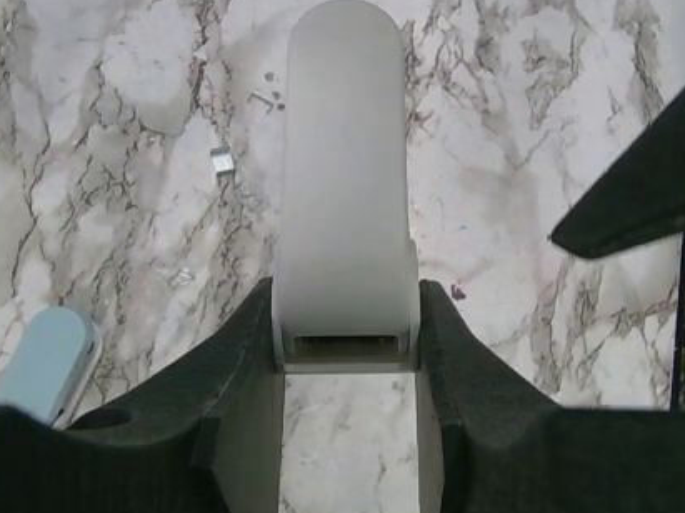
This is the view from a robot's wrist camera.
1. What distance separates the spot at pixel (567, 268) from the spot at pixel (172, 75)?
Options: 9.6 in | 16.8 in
9.6 in
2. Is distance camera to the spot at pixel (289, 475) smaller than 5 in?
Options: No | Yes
Yes
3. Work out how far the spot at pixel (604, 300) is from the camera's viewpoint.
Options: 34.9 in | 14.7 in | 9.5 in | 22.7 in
14.7 in
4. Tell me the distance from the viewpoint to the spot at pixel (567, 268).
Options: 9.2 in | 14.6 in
14.6 in
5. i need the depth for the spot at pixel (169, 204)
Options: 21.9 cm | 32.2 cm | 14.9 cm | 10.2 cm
32.2 cm
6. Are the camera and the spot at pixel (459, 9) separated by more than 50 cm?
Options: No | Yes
No
